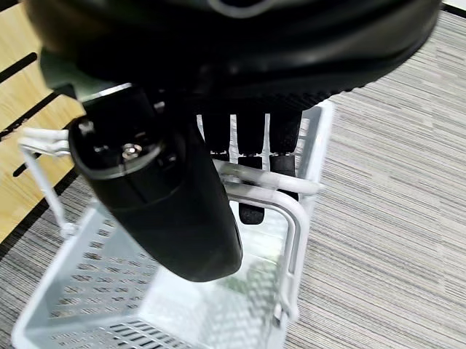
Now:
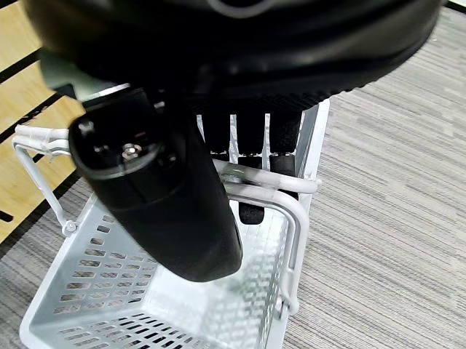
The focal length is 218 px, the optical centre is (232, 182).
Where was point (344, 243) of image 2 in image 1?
[332, 237]
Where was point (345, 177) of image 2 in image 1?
[331, 172]
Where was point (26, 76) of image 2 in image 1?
[4, 89]
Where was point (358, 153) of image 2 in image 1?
[342, 148]
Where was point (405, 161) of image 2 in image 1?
[388, 154]
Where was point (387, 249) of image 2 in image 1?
[375, 240]
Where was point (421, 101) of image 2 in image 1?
[400, 95]
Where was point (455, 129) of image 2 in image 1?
[434, 120]
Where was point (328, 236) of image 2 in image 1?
[317, 231]
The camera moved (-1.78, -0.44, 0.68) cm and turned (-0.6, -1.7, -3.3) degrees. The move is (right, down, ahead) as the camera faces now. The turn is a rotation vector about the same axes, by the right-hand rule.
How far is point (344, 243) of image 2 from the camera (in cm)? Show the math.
In image 1: (332, 237)
Lens distortion: small
Without the rotation = (332, 237) rotated by (0.6, 1.7, 3.3) degrees = (336, 241)
Disparity in x = 336 - 344 = -8 px, too small to triangulate
Estimated depth ≈ 67.2 cm
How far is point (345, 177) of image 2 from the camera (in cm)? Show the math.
In image 1: (331, 172)
Lens distortion: small
Without the rotation = (331, 172) rotated by (0.6, 1.7, 3.3) degrees = (339, 176)
Disparity in x = 339 - 345 = -6 px, too small to triangulate
Estimated depth ≈ 80.5 cm
